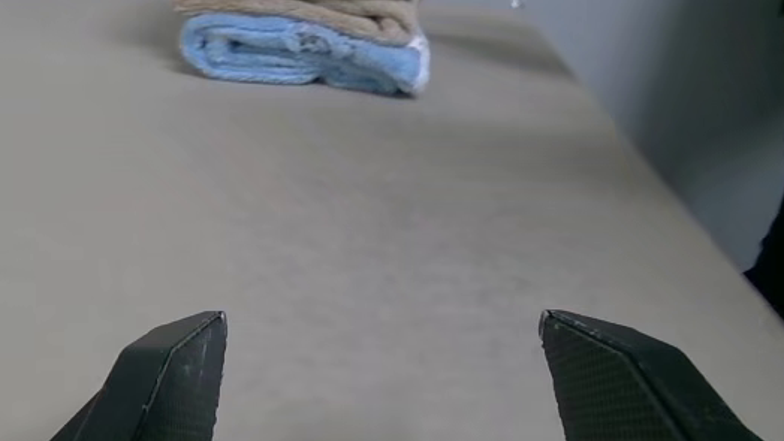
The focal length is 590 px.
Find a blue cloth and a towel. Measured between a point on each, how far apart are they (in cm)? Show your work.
Blue cloth: pixel (235, 48), depth ~ 38.3 cm
Towel: pixel (379, 20), depth ~ 37.9 cm
Gap across the image ~ 9.5 cm
Depth gap = 38.3 - 37.9 = 0.4 cm
Straight-line distance = sqrt(gap across the image**2 + depth gap**2) = sqrt(9.5**2 + 0.4**2) = 9.5 cm
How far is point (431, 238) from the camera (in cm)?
24.4
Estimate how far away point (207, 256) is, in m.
0.22
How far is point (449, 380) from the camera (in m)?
0.18
